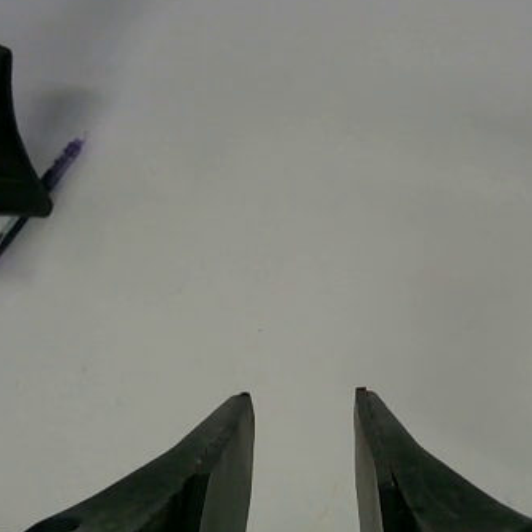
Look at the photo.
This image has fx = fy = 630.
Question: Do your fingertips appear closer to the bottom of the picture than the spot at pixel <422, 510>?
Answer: No.

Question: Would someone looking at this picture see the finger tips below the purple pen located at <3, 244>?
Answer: Yes.

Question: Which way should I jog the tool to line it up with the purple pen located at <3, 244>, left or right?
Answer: I'm going with left.

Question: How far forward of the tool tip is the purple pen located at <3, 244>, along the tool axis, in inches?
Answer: 10 inches along the approach axis.

